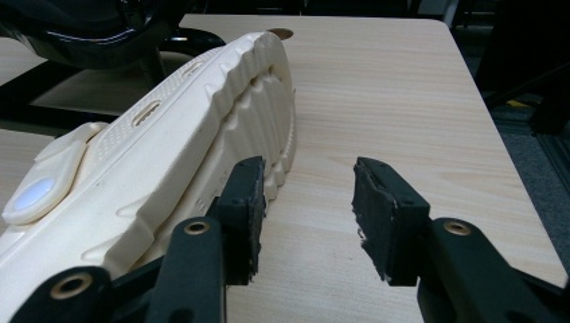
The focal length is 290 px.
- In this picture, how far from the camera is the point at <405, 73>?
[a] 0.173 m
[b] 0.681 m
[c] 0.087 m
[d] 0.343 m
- d
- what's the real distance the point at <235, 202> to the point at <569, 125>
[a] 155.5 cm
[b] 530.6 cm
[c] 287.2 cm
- a
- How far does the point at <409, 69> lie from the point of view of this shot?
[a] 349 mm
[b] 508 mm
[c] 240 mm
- a
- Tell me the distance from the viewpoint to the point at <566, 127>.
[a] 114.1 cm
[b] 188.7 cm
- a
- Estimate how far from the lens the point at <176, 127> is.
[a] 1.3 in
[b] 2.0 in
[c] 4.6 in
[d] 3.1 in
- c
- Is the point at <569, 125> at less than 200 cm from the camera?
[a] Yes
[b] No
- a
